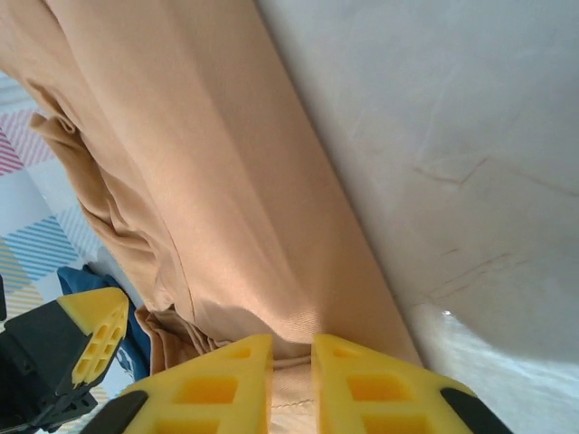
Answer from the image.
How far into the scene is the surface at (31, 391), counting from the camera (millimeters)?
Close to 217 mm.

Camera-to-surface at (389, 262) range (millimeters)?
The depth is 87 mm.

If I drew a straight line from the surface at (389, 262) to the surface at (31, 391), how long would it be (millimeters)?
Approximately 243 mm.

